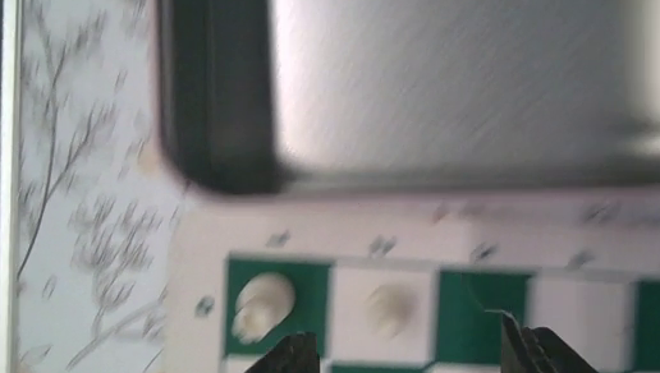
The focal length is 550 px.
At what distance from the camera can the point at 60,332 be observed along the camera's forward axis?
0.208 metres

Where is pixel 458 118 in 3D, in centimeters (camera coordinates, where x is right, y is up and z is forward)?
(4.7, 2.5, 19.3)

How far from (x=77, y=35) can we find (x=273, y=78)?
0.226 feet

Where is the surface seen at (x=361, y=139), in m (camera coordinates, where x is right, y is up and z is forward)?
(0.012, 0.017, 0.196)

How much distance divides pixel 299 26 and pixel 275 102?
0.092 ft

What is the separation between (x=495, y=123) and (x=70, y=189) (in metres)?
0.151

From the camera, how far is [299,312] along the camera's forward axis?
0.201 meters

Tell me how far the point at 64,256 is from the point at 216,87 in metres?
0.079

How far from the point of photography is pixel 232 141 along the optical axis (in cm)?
19.8

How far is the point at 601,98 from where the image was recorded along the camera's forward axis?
0.620ft

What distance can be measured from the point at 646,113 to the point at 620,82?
0.050 feet

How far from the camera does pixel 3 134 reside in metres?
0.206

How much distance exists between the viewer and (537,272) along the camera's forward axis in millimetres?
196

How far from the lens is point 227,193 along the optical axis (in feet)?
0.638

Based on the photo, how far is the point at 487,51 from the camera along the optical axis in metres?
0.190

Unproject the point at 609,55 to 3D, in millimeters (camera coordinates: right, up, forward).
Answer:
(103, 48, 187)

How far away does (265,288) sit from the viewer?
0.196m

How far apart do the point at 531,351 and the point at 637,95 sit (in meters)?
0.148
